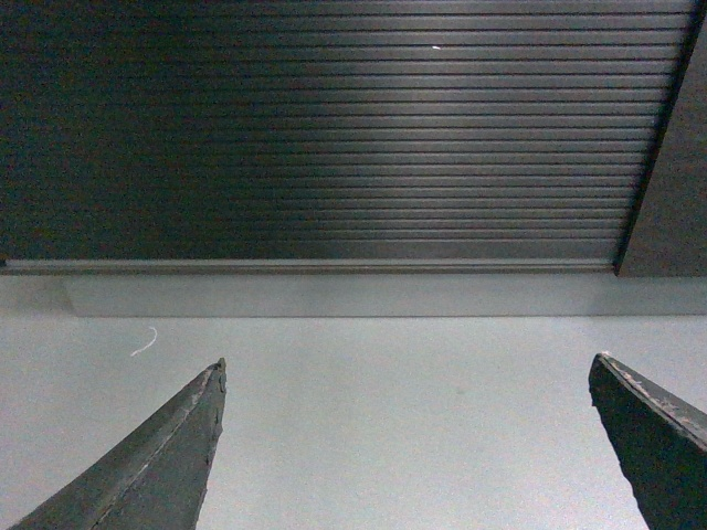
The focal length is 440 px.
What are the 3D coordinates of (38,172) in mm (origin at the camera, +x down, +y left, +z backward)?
(-202, 640, -870)

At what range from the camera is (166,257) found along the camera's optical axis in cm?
96.0

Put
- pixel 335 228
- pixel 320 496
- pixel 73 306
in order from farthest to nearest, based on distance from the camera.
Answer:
1. pixel 73 306
2. pixel 335 228
3. pixel 320 496

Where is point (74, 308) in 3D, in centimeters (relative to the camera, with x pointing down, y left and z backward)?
(8.5, 72.0, -110.5)

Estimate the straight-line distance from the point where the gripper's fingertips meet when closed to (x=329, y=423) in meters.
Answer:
0.746

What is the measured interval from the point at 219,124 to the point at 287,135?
0.127 m

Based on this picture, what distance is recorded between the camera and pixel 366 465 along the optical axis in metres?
0.727

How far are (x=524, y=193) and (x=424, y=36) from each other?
35.0 centimetres

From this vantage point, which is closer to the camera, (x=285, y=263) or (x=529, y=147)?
(x=529, y=147)

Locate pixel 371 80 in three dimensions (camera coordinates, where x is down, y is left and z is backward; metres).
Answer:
(-0.346, -0.017, -0.783)

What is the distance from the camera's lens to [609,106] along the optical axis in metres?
0.791

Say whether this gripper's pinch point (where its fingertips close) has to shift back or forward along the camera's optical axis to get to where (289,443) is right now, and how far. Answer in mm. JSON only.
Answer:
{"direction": "forward", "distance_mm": 663}

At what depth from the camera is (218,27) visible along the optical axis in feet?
2.422

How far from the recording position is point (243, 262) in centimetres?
96.8

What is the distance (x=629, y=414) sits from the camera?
84 mm

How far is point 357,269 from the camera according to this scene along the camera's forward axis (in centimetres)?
97.1

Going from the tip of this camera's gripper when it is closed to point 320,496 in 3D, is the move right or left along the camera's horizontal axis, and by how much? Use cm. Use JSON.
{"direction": "left", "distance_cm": 7.2}

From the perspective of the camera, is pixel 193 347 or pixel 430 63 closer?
pixel 430 63

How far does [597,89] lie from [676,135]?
168 mm

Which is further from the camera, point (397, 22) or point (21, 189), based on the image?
point (21, 189)

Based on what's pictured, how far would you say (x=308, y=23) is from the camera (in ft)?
2.417

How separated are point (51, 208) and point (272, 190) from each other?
1.525ft

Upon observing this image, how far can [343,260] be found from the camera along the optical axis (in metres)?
0.962

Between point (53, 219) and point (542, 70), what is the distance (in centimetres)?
100.2

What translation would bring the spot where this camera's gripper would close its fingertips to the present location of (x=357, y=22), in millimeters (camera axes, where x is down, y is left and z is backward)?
(-446, 17, -635)

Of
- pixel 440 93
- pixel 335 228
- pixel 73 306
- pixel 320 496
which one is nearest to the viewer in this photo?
pixel 320 496

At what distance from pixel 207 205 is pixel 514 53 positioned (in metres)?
0.640
